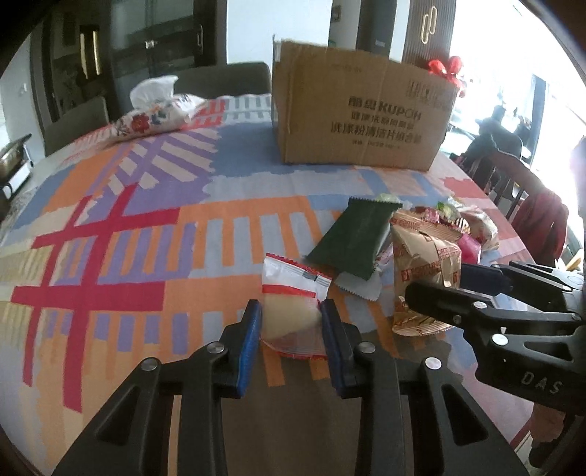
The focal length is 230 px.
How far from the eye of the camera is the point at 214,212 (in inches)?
7.76

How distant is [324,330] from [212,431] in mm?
70

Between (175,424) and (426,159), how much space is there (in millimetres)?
394

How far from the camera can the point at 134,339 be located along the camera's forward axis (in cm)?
11.7

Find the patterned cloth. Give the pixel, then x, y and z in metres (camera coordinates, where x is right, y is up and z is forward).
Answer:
[121,220], at (-0.178, 0.030, 0.187)

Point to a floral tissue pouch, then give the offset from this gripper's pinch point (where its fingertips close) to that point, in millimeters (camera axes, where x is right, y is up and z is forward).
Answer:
(158,114), offset (-243, 283, 176)

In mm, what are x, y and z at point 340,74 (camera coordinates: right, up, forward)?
(50, 172, 170)

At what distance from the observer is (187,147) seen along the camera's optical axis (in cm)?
29.0

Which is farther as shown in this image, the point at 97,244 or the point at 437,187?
the point at 437,187

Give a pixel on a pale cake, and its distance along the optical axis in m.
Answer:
(291, 311), 0.120 m

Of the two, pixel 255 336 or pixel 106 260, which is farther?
pixel 106 260

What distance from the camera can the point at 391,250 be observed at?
15.7 centimetres

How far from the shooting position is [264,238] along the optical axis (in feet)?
0.59

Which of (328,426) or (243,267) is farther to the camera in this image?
(243,267)

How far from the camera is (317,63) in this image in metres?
0.16

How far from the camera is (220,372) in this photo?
0.223ft

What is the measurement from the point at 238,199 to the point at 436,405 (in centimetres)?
21.3

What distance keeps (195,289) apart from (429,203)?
26.4 cm

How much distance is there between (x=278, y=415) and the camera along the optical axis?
0.10 metres

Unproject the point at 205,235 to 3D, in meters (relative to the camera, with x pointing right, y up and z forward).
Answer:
(-0.071, 0.011, 0.179)

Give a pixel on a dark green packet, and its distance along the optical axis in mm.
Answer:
(353,238), 164 mm
